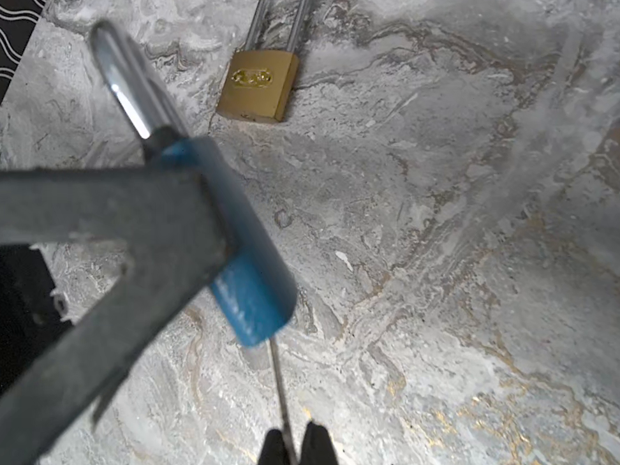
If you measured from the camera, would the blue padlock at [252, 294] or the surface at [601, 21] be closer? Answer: blue padlock at [252, 294]
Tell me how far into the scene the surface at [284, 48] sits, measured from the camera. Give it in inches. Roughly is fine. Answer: 12
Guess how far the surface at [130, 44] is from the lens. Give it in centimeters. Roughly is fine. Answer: 8
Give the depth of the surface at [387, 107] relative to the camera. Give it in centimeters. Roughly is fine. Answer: 25
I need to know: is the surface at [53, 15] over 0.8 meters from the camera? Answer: No.
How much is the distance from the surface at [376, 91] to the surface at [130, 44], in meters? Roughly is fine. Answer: 0.20
